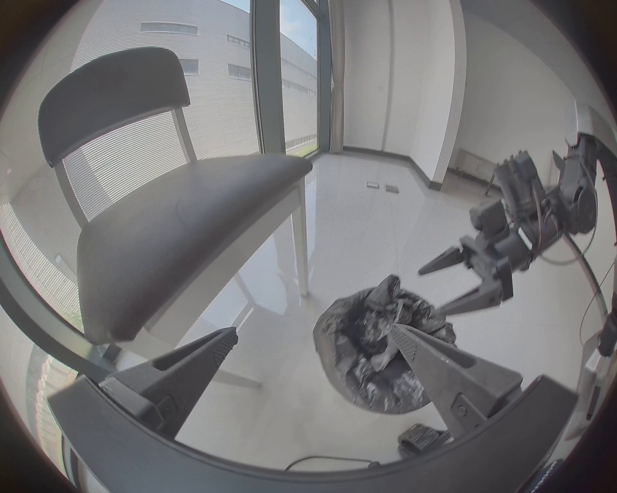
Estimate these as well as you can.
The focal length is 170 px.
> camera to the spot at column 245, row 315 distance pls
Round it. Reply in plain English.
Measured from the camera, the spot at column 245, row 315 is 20 in away.
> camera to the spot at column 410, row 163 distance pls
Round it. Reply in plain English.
Measured from the camera, the spot at column 410, row 163 is 81 in away.
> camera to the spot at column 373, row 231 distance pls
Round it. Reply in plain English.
Measured from the camera, the spot at column 373, row 231 is 33 in away.
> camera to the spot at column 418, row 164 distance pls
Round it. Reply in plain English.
Measured from the camera, the spot at column 418, row 164 is 67 in away.
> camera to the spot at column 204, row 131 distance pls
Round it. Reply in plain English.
Measured from the camera, the spot at column 204, row 131 is 25 in away.
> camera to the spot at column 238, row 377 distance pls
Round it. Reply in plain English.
Measured from the camera, the spot at column 238, row 377 is 10 in away.
